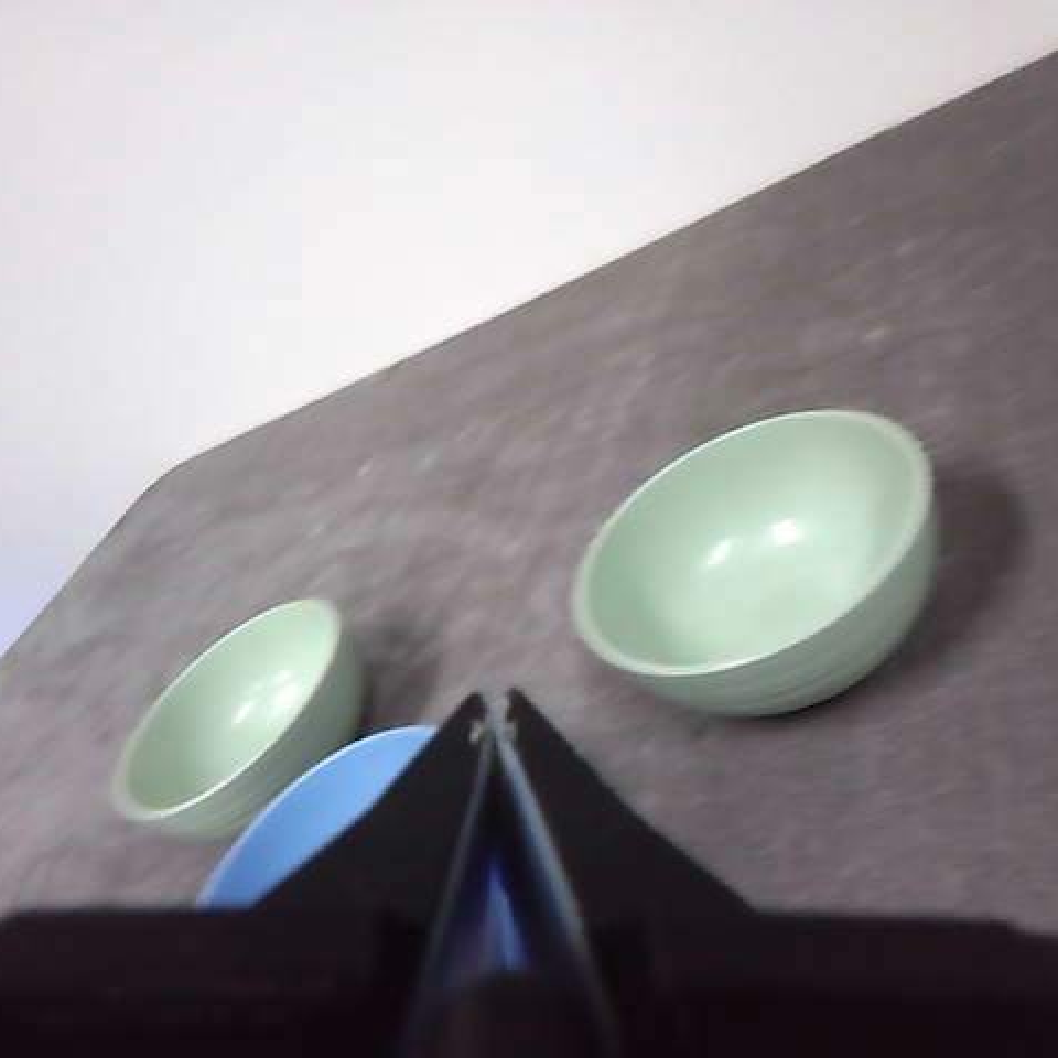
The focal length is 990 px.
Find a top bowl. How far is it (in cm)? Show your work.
Pixel: (759, 574)
Opposite edges: (583, 562), (931, 562)
Apparent span = 931 - 583 = 348 px
Actual span ≈ 13.6 cm
Depth = focal length · actual span / apparent span = 990 · 13.6 / 348 = 38.7 cm
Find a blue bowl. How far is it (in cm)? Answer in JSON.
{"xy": [333, 794], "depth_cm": 40.7}
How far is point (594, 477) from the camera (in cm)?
57.1
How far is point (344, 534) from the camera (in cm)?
71.4
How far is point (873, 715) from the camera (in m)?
0.341
